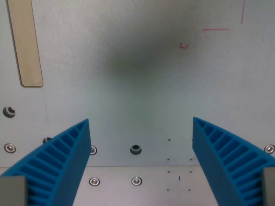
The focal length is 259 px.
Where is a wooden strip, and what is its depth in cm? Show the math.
Pixel: (26, 43)
Opposite edges: (14, 45), (37, 41)
Apparent size = √((37 - 14)² + (45 - 41)²) = 23 px
True size ≈ 2.4 cm
Depth = focal length · true size / apparent size = 259 · 2.4 / 23 = 27.0 cm
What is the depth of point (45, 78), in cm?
28.1
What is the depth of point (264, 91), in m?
0.294
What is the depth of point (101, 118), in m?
0.304
